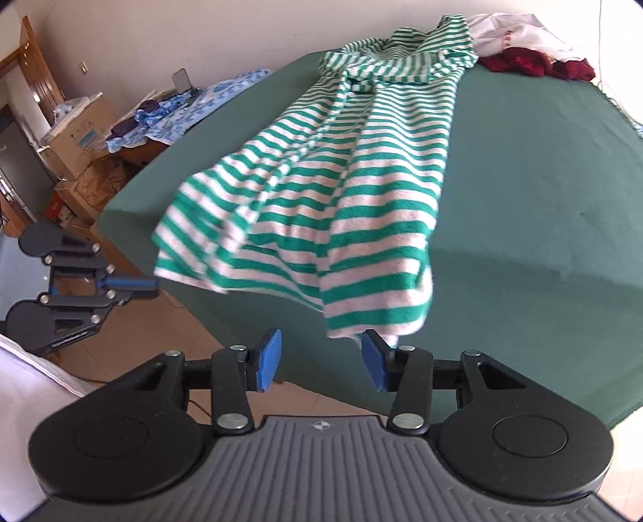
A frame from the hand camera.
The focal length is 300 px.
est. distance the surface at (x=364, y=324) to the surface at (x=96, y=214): 1.317 metres
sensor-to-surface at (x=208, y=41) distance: 0.787 metres
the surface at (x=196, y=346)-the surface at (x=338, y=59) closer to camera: the surface at (x=338, y=59)
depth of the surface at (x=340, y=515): 0.034 metres
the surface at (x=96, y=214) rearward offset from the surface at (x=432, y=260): 0.824 metres
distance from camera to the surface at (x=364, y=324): 0.165 metres
